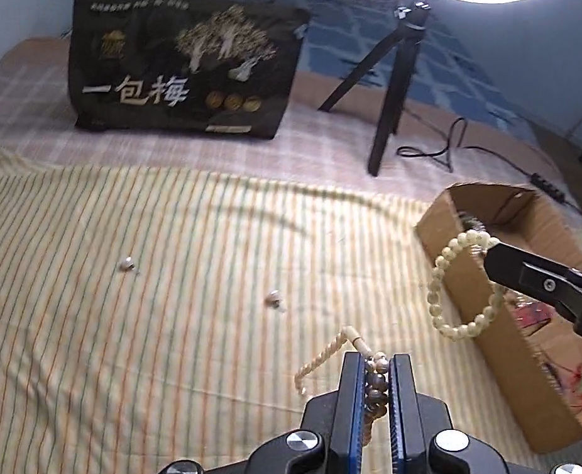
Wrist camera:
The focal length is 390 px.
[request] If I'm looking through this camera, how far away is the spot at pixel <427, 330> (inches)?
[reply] About 12.0 in.
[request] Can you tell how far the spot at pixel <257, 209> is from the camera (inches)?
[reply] 13.6 in from the camera.
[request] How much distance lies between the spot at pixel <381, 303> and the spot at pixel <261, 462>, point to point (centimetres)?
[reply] Roughly 26.0 cm.
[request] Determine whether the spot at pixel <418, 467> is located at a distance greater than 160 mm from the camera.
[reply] No.
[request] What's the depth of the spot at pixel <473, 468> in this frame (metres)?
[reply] I'd estimate 0.058 m.
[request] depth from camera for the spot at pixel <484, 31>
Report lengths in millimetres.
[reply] It's 1457 mm away.
